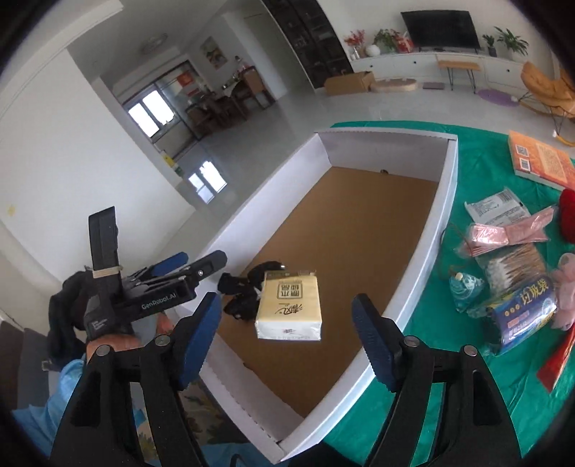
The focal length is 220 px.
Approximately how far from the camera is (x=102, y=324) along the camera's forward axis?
0.137m

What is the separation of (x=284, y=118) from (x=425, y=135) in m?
2.803

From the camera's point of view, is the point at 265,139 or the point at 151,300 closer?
the point at 151,300

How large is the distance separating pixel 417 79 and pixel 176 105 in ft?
15.798

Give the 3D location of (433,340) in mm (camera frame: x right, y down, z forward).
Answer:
(173, 119, 194)

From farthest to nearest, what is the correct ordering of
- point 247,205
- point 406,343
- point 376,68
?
point 376,68 > point 247,205 > point 406,343

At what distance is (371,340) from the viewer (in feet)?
0.276

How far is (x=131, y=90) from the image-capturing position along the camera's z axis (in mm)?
3176

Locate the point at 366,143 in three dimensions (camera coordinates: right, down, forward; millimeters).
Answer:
(162, -186, 388)

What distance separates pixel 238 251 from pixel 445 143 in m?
0.413

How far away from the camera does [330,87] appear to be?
2.377m

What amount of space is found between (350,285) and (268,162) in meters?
1.898

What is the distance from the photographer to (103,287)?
5.68 inches

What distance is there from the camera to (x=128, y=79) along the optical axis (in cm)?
298.7

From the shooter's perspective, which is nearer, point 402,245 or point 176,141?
point 402,245

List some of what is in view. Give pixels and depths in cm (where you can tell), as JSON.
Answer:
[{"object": "green-covered counter", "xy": [478, 168]}, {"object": "white box", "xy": [445, 201], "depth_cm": 19.8}, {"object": "yellow tissue pack", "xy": [290, 305]}]

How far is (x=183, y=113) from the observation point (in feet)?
13.814

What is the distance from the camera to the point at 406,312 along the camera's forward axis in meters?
0.199
